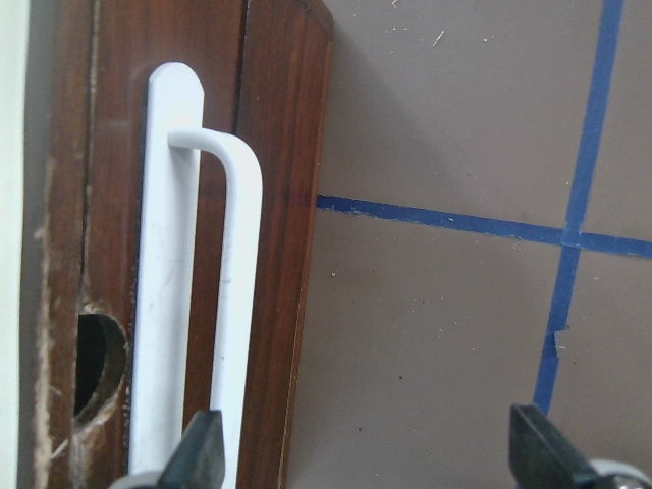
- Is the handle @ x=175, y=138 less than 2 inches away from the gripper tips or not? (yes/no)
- No.
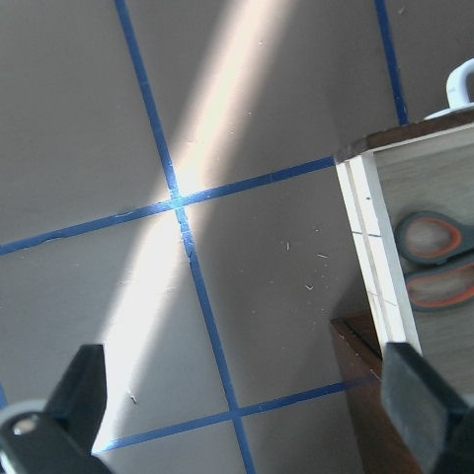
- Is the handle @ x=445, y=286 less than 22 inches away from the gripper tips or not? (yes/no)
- Yes.
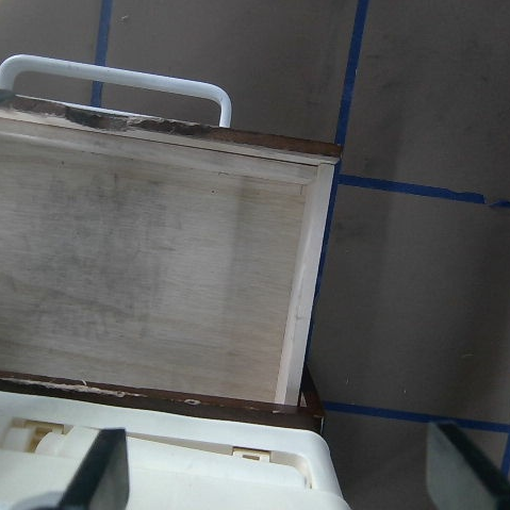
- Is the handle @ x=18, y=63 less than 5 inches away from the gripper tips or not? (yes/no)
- No.
